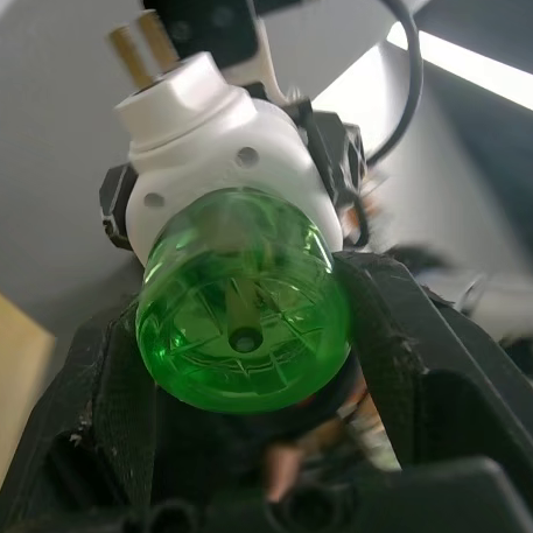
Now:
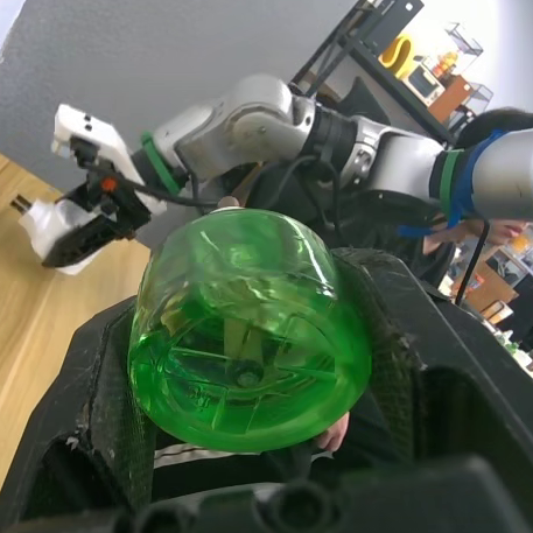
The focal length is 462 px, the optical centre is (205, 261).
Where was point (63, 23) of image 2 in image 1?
out of view
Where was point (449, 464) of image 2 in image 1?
on the gripper
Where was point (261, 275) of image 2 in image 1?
moved
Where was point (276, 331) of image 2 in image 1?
moved
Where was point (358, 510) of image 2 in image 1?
on the gripper
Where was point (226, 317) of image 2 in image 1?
moved
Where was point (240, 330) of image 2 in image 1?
moved
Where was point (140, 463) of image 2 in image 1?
on the gripper
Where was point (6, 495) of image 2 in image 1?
on the gripper
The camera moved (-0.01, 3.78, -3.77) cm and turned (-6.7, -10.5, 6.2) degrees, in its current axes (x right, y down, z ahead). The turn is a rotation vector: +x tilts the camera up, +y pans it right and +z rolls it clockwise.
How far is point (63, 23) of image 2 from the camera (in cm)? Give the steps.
In image 1: out of view, so can't triangulate
Depth by eye ~ 66.4 cm
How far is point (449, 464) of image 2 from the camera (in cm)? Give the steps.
In image 1: it moves with the camera, so can't triangulate
Depth by eye ~ 5.6 cm
